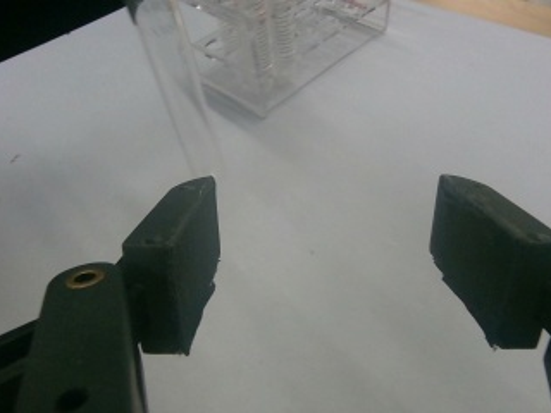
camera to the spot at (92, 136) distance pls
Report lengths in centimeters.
29.2 cm

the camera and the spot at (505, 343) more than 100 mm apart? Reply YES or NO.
NO

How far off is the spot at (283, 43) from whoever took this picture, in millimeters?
263 mm

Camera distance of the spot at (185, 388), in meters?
0.172 m

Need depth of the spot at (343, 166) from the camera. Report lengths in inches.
9.5 in

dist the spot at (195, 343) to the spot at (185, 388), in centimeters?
2.0 cm

